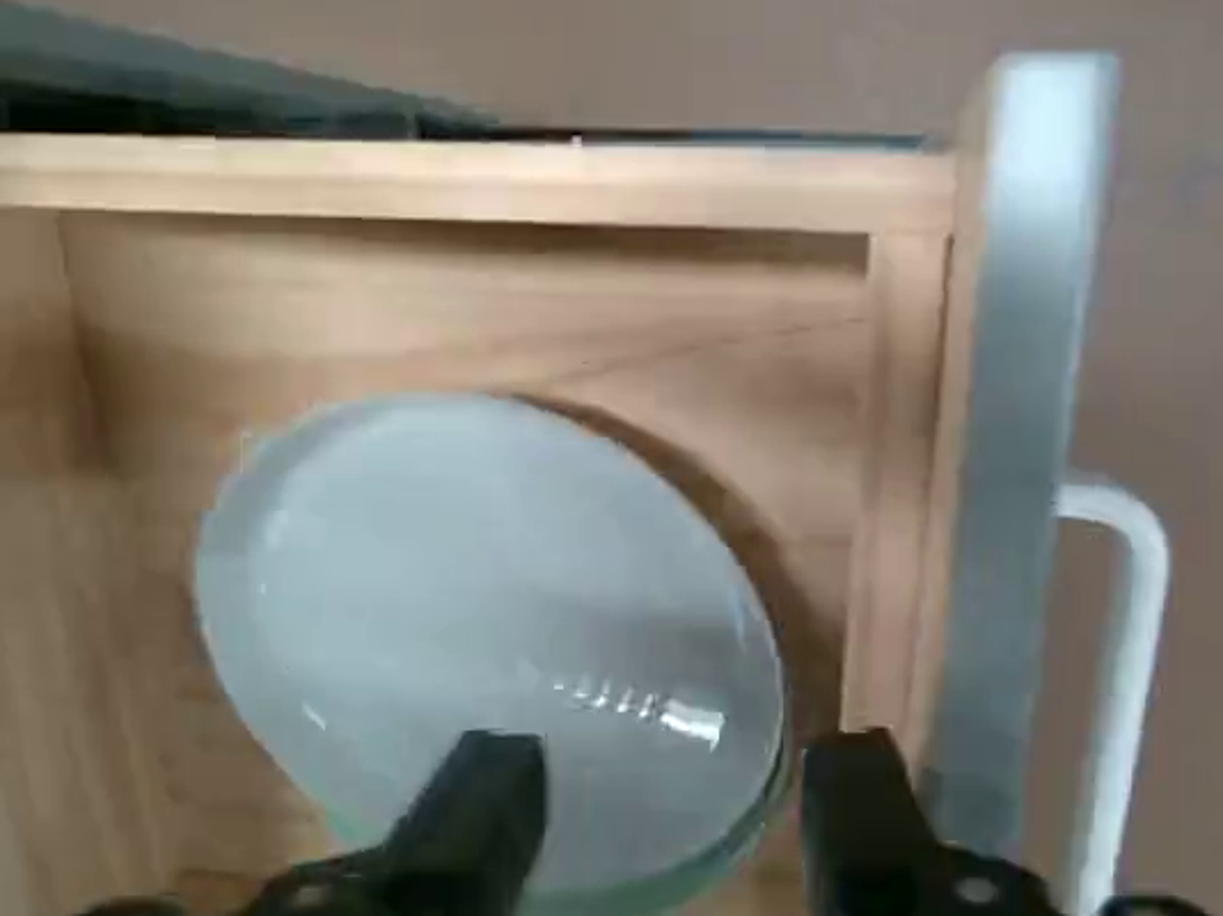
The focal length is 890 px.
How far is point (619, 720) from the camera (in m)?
0.281
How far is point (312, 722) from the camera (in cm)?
30.0
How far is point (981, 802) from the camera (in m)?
0.152
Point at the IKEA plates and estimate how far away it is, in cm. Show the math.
Pixel: (488, 624)
Endpoints: (311, 415), (691, 894)
Size in pixels = sqrt((691 - 311)^2 + (894 - 415)^2) = 611 px
True size ≈ 18.9 cm
Depth = focal length * true size / size in pixels = 890 * 18.9 / 611 = 27.5 cm
